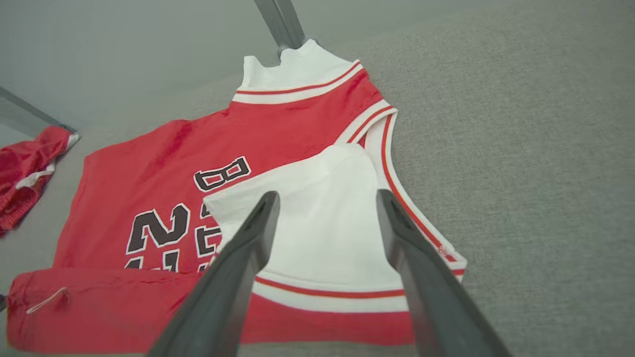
> Point column 520, row 279 is less than 9 centimetres from camera, true? True or false?
false
> How far away from the viewer does point column 483, row 60 sit?
about 22.9 centimetres
> What is the depth separation between point column 493, row 127 and point column 157, row 230, the farther of the two?
about 5.5 centimetres
